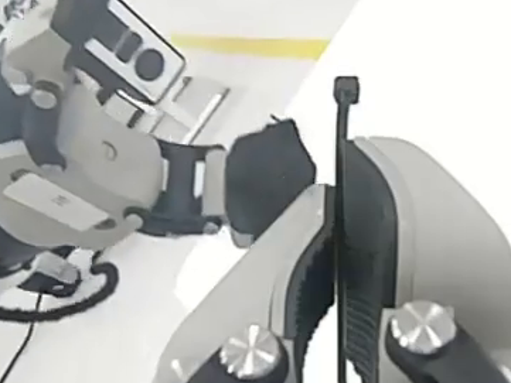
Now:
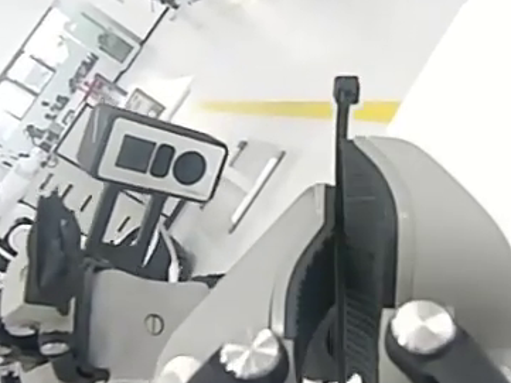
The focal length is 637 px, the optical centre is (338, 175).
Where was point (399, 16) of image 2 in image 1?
out of view
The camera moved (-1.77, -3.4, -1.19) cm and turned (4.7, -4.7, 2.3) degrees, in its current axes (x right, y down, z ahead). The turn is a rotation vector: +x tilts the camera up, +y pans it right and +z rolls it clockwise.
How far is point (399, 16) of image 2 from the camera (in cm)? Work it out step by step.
Same point in image 1: out of view, so can't triangulate
Depth by eye ≈ 290.2 cm
